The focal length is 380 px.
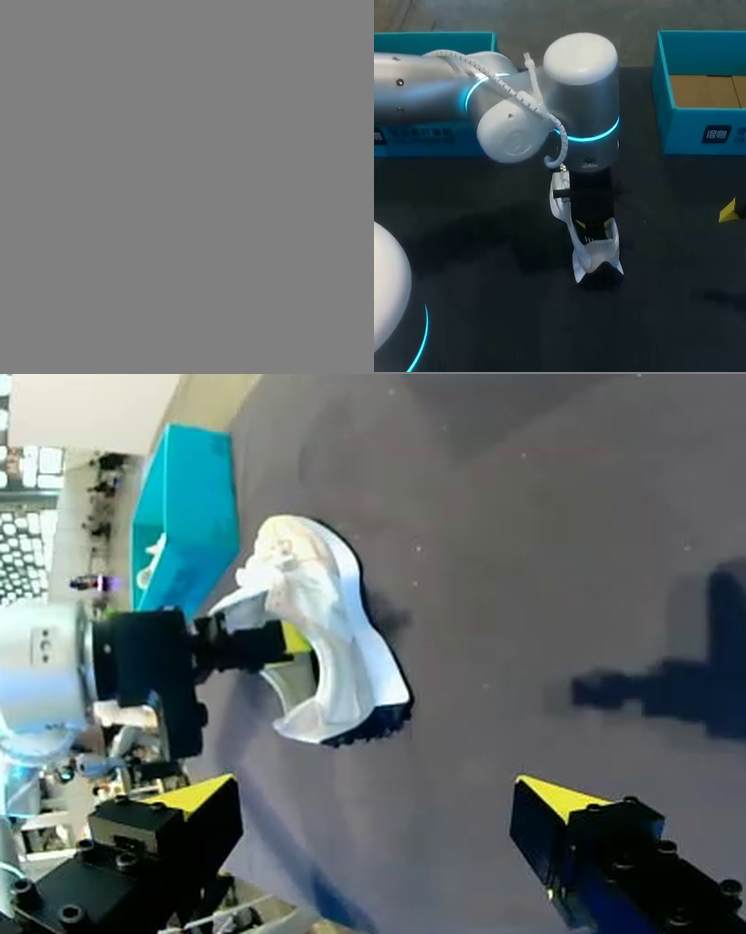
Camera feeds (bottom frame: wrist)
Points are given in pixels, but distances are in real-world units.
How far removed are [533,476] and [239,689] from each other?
567 mm

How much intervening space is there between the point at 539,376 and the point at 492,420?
61 millimetres

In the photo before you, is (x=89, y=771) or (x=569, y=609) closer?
(x=569, y=609)

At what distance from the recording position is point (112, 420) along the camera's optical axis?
4.192m

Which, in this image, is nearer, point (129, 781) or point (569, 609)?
point (569, 609)

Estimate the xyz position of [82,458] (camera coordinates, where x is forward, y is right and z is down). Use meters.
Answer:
(5.147, -5.830, -3.852)

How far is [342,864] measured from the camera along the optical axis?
1.537ft

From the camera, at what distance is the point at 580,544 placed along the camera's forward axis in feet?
0.783

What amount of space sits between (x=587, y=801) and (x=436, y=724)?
0.870 feet

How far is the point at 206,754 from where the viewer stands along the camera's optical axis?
823 millimetres

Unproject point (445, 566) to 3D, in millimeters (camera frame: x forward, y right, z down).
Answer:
(327, 64, -78)

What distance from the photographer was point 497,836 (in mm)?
301

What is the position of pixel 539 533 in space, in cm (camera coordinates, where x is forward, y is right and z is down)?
(26.1, 12.7, -9.2)

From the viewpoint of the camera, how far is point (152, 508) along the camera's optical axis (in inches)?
31.08

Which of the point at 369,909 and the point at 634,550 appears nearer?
the point at 634,550

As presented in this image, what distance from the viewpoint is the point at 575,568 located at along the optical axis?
0.800 ft

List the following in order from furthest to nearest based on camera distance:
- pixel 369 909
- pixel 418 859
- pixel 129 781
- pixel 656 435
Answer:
pixel 129 781, pixel 369 909, pixel 418 859, pixel 656 435

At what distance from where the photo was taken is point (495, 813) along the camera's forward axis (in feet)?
0.993

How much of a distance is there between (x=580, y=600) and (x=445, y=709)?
0.154 m

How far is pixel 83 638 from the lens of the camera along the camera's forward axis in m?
0.208

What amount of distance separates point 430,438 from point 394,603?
0.169 m

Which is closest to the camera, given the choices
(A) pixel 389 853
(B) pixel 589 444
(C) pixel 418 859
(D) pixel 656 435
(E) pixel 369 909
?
(D) pixel 656 435

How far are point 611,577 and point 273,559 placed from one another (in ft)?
1.034
